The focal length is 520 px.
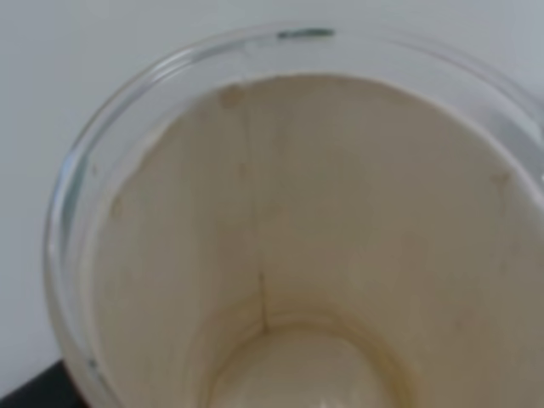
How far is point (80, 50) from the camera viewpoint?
271 mm

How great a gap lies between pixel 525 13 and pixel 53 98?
0.27m

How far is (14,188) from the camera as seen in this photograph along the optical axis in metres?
0.20

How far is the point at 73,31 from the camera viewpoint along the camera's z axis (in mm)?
286

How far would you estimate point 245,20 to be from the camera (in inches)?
11.75

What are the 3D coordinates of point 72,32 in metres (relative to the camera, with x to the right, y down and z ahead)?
(-0.108, -0.092, 0.285)

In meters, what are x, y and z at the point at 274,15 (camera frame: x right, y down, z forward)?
(0.002, -0.108, 0.303)

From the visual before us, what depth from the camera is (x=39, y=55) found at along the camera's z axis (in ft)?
0.88

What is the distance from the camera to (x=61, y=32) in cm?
28.5

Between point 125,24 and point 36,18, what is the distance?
0.05 metres

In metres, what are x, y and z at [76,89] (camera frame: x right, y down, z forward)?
(-0.092, -0.053, 0.246)

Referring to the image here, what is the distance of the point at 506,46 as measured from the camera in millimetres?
281

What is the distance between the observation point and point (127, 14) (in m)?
0.30

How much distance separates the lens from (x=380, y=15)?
30.3cm

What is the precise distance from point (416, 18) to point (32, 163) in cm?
22.3

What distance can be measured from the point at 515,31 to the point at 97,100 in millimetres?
229
